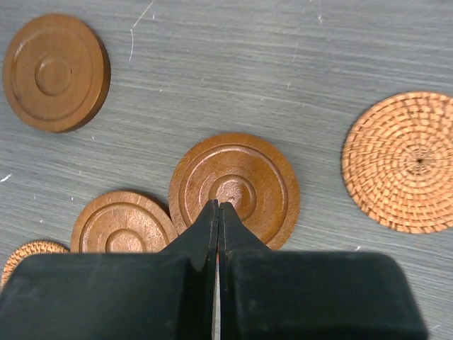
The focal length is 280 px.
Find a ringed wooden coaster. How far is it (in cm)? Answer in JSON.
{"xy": [122, 222], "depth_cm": 25.1}
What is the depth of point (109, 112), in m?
0.259
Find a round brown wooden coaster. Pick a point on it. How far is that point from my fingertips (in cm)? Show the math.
Where the fingertips would meet: at (218, 206), depth ≈ 14.9 cm
Round brown wooden coaster: at (238, 169), depth ≈ 22.9 cm
Forward = object depth − fingertip depth = 22.9 − 14.9 = 8.0 cm
Right of the fingertips ≈ 1.5 cm
Down from the fingertips ≈ -2.1 cm
Straight-line distance = √(forward² + right² + down²) = √(8.0² + 1.5² + (-2.1)²) = 8.4 cm
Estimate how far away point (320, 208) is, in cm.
22.7
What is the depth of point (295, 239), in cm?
23.1
